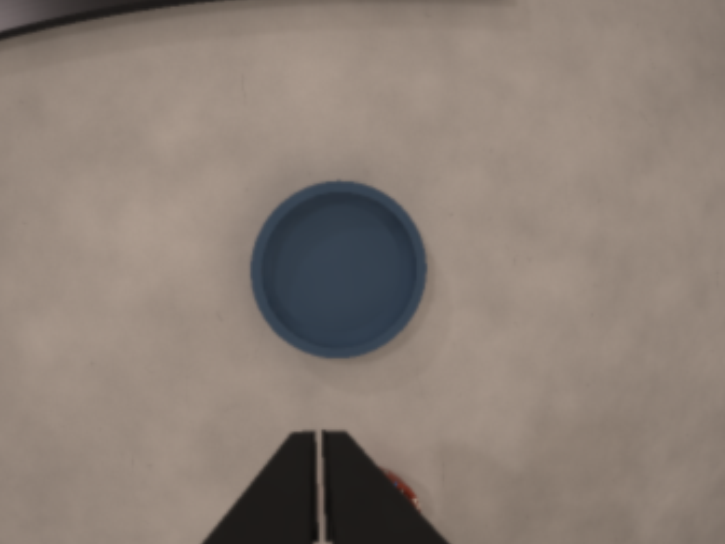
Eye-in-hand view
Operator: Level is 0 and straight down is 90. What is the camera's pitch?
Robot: 77 degrees
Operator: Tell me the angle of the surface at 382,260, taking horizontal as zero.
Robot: 0 degrees
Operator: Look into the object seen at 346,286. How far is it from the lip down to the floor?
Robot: 1 cm
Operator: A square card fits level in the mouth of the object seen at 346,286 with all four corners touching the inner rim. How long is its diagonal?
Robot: 6 cm
